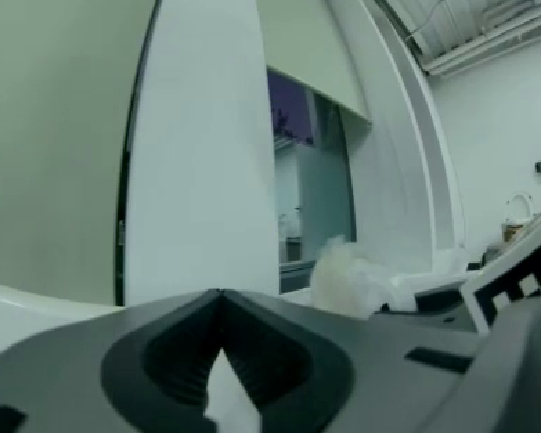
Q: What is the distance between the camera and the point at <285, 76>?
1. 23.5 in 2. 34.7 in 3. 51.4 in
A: 1
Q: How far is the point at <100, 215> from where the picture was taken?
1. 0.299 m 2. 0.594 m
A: 1
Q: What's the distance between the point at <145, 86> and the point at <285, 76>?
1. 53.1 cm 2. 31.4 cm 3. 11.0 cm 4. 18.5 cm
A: 1
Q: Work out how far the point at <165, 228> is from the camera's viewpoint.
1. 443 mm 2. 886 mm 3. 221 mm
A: 3
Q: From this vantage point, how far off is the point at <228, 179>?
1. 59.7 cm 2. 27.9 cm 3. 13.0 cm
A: 2
